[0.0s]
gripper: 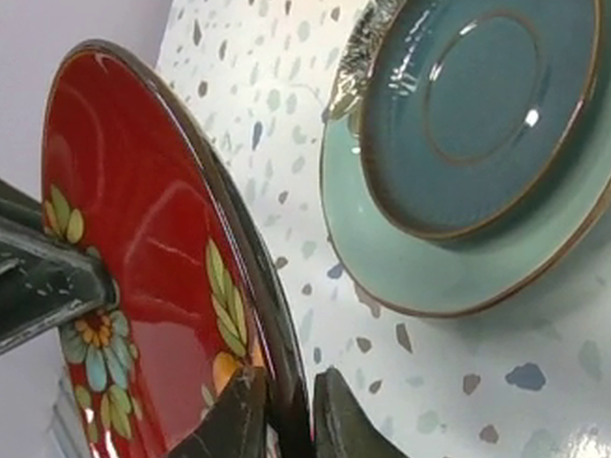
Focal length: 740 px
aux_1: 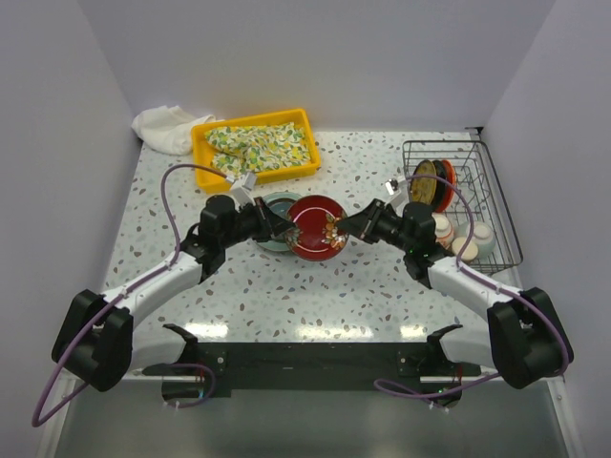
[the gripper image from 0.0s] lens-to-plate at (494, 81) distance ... 32.7 cm
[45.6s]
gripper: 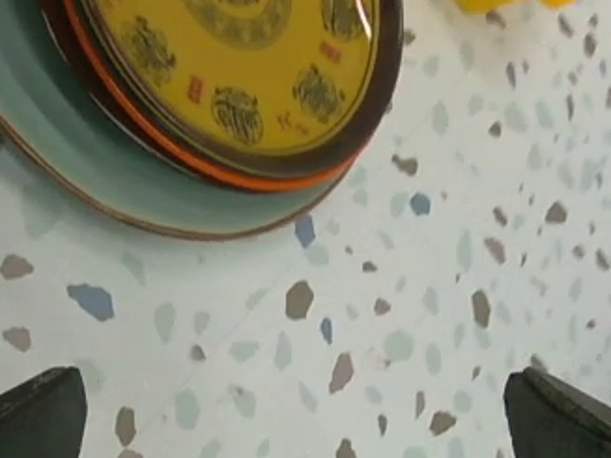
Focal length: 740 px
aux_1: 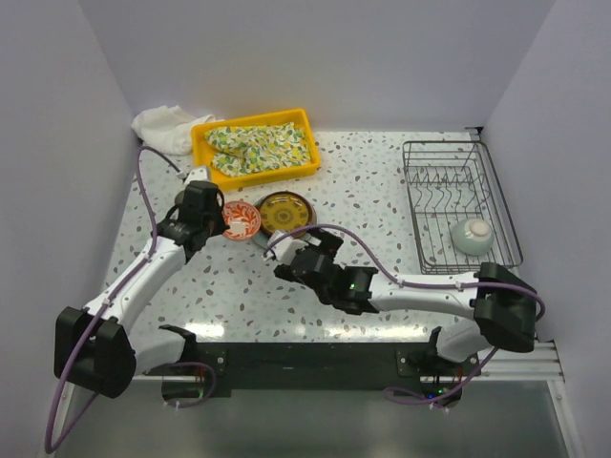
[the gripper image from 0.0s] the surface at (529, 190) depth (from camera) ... 28.3 cm
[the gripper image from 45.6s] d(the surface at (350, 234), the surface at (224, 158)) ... 11.8 cm
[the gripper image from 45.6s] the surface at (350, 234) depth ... 35.4 cm
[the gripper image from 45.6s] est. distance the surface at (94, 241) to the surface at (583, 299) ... 33.4 cm
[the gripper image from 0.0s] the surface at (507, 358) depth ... 30.4 cm
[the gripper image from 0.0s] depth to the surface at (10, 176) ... 72.9 cm
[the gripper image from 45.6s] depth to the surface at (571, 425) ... 11.3 cm
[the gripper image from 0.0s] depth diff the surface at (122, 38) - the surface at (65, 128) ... 55.3 cm
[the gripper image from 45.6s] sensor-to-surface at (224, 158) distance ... 24.9 cm
